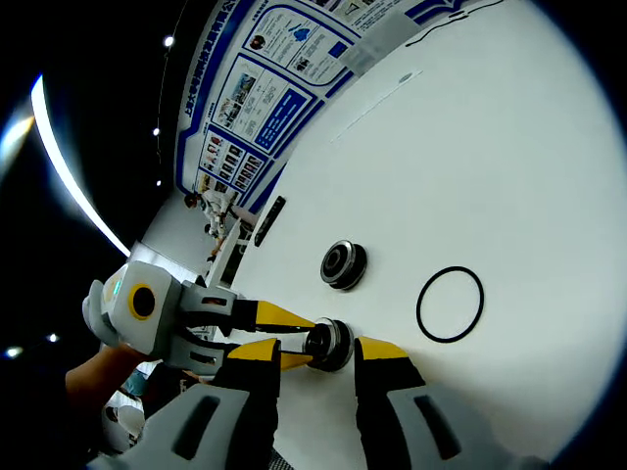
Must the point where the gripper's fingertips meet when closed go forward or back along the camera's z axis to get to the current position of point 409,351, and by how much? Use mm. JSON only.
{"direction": "back", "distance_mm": 24}

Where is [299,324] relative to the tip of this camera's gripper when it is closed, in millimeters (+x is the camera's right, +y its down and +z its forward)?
(-18, 1, 24)

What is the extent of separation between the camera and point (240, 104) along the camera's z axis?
79.27 inches

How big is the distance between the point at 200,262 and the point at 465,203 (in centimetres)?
439.2

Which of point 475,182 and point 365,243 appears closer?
point 475,182

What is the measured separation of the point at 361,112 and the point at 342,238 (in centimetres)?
36.2

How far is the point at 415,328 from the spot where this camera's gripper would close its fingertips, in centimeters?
5.9

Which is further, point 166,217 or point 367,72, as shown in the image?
point 166,217

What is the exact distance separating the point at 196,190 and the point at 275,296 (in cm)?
436.0

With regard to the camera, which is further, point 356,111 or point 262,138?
point 262,138

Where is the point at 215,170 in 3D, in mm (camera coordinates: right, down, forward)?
(-1772, -1238, 3121)

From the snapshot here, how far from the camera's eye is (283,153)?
8.679 ft

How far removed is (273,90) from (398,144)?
2331 mm

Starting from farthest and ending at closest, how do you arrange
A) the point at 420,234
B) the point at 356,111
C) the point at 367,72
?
the point at 367,72 → the point at 356,111 → the point at 420,234

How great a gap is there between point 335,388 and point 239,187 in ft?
12.207

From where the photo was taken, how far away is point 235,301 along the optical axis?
0.518 ft

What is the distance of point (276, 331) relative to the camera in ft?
0.514

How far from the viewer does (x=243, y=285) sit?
519mm

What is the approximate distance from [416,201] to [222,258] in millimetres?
2076

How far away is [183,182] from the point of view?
3.552 metres

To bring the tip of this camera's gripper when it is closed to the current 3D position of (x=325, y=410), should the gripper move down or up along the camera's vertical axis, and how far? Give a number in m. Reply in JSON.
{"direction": "down", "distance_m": 0.067}

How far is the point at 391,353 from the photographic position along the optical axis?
8.9 cm

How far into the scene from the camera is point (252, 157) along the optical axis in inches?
109.45

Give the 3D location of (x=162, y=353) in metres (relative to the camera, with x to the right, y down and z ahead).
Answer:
(-0.122, 0.087, 0.110)

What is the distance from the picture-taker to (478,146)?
116mm

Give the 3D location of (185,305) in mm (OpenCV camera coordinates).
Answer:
(-114, 55, 147)

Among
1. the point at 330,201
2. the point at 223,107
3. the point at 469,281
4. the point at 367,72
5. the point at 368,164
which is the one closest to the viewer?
the point at 469,281
